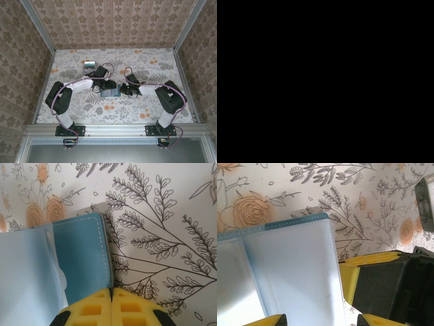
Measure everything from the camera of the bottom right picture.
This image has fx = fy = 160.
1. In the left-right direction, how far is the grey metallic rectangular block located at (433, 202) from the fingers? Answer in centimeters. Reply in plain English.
The lateral move that lines the hand up with the grey metallic rectangular block located at (433, 202) is 7.7 centimeters to the right.
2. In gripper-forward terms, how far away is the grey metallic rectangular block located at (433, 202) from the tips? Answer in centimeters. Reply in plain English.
Only counting the approach direction, the grey metallic rectangular block located at (433, 202) is forward of the fingertip plane by 4.8 centimeters.
